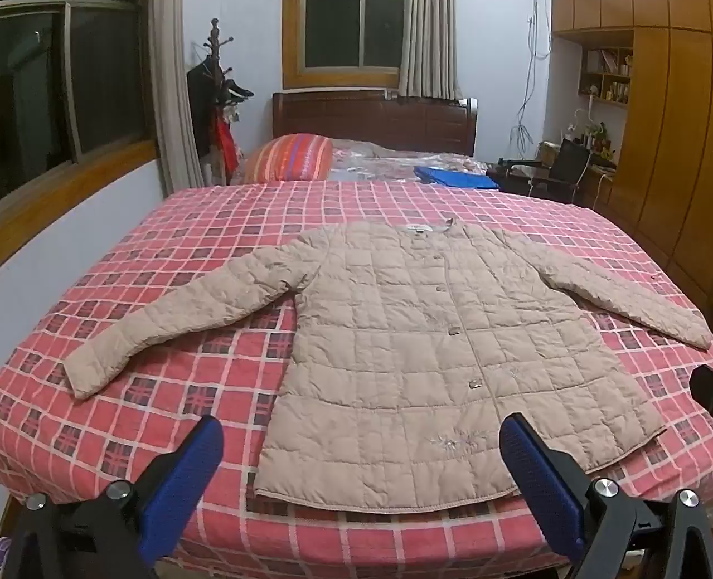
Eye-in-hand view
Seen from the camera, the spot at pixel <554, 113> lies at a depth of 2537 mm.
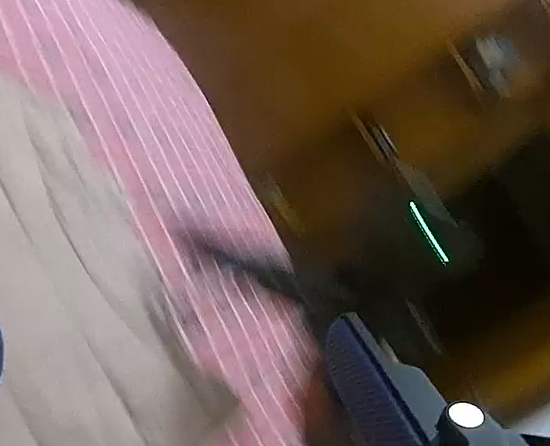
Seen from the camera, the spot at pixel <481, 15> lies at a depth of 1453 mm.
